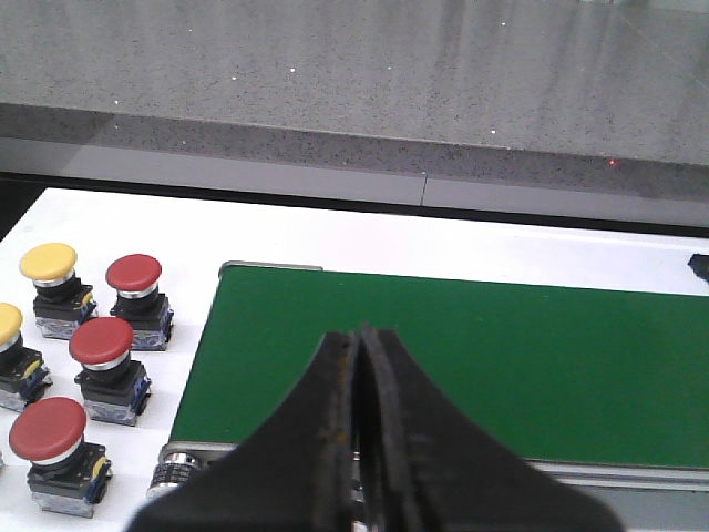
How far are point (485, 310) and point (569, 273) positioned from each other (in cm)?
19.3

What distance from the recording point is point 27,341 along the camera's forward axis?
43.3 cm

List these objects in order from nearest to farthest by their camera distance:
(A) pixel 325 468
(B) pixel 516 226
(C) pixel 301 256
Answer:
(A) pixel 325 468 < (C) pixel 301 256 < (B) pixel 516 226

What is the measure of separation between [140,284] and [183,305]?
91 millimetres

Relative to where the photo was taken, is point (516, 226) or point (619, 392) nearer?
point (619, 392)

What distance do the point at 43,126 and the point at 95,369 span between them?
0.329 m

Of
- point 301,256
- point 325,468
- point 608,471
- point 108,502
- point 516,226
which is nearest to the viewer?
point 325,468

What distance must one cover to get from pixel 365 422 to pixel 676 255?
59.0 centimetres

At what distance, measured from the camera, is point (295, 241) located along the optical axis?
561 mm

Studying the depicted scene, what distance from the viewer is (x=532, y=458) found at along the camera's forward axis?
313mm

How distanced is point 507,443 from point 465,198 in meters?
0.331

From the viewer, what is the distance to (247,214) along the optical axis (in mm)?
591

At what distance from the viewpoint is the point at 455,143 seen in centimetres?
55.1

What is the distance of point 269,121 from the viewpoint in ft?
1.825

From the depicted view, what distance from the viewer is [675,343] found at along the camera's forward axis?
0.391 metres

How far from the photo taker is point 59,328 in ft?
1.407

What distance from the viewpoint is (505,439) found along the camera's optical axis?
0.321 meters

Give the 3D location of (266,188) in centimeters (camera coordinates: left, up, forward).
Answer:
(10.0, 5.9, 60.7)

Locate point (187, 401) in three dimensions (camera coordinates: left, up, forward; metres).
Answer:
(0.100, -0.096, 0.326)

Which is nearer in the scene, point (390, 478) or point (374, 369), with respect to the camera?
point (390, 478)

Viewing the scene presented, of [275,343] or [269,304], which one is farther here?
[269,304]

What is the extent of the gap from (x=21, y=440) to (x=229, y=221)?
1.035 feet

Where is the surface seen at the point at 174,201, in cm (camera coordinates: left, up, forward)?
(19.9, 4.4, 59.9)
